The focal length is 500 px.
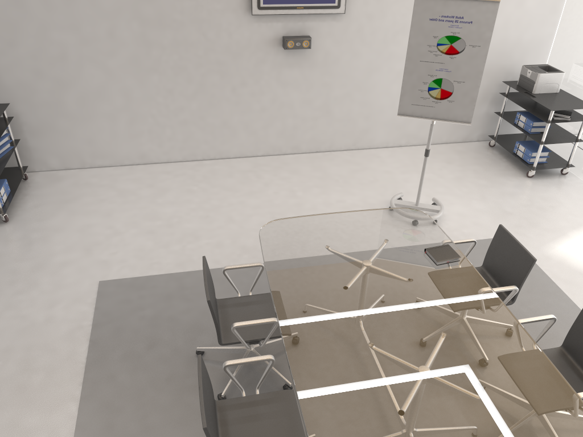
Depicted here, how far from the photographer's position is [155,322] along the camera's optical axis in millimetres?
3822

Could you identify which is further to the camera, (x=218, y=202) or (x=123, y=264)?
(x=218, y=202)

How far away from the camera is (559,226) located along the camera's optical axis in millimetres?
5079

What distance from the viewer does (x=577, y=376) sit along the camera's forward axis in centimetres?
296

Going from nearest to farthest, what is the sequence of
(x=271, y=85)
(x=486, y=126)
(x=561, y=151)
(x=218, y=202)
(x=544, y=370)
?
(x=544, y=370) → (x=218, y=202) → (x=271, y=85) → (x=561, y=151) → (x=486, y=126)

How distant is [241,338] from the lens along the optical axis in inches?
119

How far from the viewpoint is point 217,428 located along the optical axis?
2.61 metres

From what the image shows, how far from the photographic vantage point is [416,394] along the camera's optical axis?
2.47 metres

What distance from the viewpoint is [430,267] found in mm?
3309

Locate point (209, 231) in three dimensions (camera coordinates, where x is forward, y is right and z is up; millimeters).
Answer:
(4841, -783, -128)

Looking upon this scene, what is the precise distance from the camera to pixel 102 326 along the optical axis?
12.4 feet

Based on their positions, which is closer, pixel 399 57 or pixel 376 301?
pixel 376 301

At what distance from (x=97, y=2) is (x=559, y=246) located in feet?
16.5

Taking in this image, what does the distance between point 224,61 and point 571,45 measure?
404 cm

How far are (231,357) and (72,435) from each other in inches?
42.7

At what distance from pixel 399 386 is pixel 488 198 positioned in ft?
11.7

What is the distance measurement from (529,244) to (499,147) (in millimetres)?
2238

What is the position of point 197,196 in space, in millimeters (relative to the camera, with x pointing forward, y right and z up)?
(5391, -1000, 240)

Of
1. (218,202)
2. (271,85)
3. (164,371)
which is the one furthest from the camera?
(271,85)

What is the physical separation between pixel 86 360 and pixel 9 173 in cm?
290

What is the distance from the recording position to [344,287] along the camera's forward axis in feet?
10.2

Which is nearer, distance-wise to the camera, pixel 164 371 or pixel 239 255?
pixel 164 371

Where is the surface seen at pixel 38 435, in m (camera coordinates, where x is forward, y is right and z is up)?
(3.02, -1.52, -1.30)
